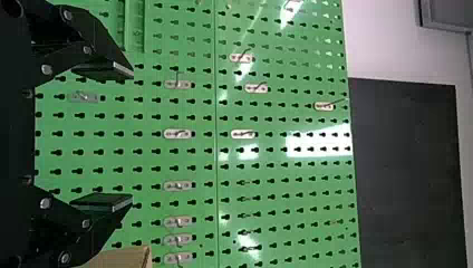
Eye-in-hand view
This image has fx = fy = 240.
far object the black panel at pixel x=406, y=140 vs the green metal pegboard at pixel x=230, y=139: the black panel
